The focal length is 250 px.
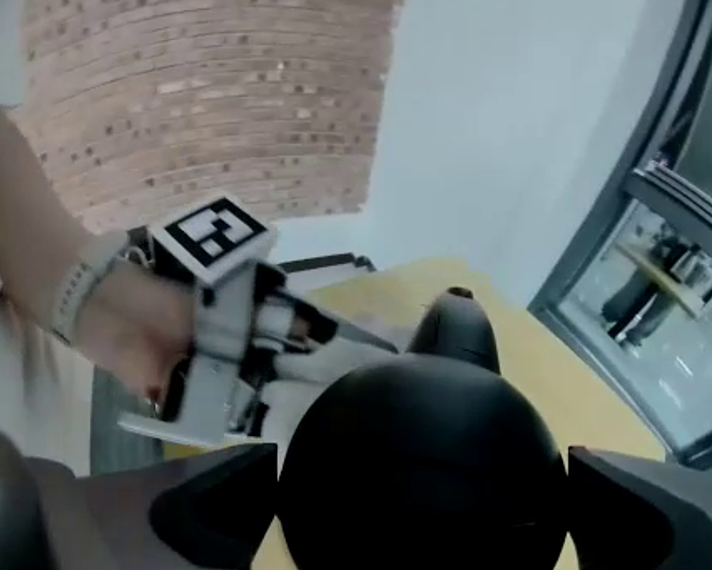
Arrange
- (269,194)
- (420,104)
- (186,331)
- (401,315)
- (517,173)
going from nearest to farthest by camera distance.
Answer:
(186,331)
(401,315)
(517,173)
(420,104)
(269,194)

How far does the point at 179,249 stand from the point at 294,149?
4.566 ft

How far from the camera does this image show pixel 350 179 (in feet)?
5.031

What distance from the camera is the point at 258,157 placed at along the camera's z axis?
4.254 ft

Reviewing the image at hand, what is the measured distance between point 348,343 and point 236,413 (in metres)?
0.087

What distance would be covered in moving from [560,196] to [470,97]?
488 millimetres

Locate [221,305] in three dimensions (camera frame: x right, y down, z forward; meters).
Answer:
(-0.082, 0.010, 0.152)

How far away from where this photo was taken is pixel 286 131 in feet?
4.131

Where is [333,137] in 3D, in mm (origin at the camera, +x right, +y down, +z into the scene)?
(-145, -806, 1352)

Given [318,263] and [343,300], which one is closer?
[343,300]

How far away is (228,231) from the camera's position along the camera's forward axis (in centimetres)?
17.1

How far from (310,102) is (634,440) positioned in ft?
5.489

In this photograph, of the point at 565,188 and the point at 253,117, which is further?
the point at 253,117

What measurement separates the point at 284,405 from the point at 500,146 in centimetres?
87.5

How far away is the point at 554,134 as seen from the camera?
1.648ft

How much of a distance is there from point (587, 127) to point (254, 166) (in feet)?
4.638

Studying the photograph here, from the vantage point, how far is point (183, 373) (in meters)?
0.143

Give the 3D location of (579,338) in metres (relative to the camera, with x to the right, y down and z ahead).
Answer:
(0.965, 0.208, 0.822)

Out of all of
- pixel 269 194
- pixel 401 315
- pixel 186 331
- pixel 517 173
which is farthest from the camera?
pixel 269 194

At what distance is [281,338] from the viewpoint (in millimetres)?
167

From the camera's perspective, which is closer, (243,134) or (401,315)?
(401,315)

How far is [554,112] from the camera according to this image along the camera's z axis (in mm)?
486

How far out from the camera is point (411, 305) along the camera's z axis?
1.453ft
